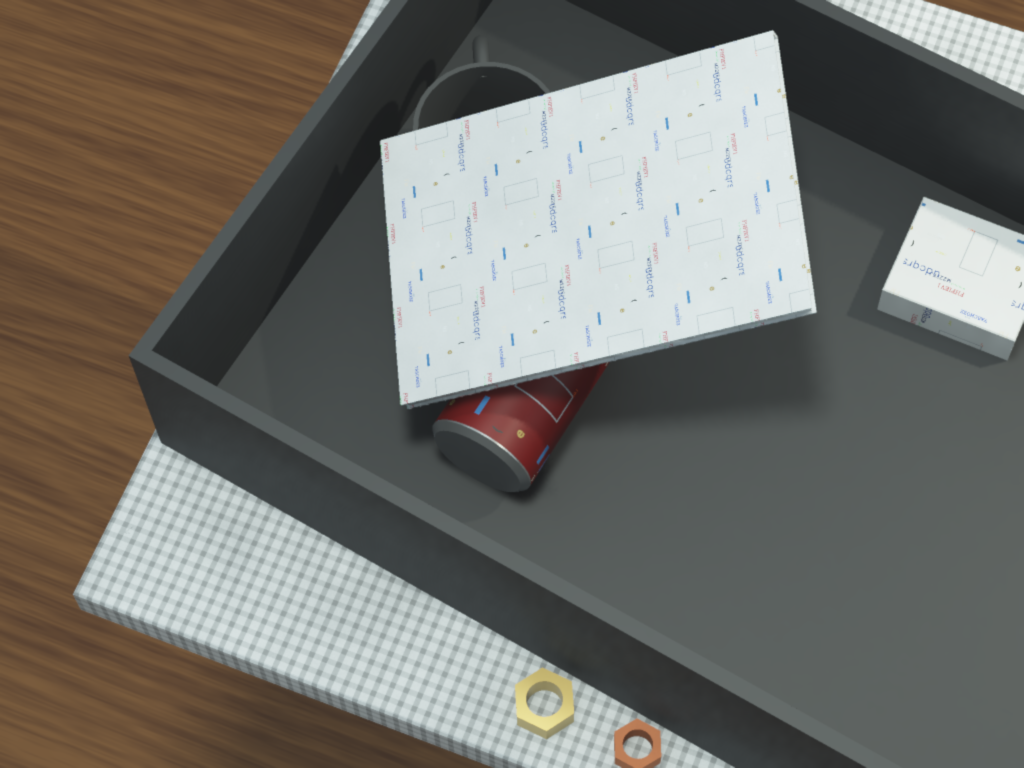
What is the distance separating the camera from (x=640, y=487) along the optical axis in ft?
4.640

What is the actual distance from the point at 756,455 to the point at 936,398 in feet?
0.376

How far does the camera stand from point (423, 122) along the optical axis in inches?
57.09

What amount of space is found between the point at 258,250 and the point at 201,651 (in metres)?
0.235

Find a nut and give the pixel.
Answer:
(547, 684)

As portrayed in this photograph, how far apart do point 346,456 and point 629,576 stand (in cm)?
18.3

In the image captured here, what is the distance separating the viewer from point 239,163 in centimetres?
238.6

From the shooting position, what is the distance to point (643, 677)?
1299mm

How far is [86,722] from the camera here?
84.46 inches

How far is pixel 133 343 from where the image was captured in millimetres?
2304

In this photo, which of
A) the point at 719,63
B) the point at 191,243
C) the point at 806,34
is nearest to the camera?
the point at 719,63

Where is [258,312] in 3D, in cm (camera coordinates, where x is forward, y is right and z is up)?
(144.9, -15.3, 4.3)

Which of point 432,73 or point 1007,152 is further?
point 432,73

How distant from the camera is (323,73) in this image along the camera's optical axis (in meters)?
2.429

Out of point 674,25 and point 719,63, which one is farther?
point 674,25

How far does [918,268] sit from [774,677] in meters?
0.265

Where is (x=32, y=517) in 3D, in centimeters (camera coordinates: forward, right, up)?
(222.9, -44.4, -12.4)

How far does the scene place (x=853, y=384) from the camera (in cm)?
144.0
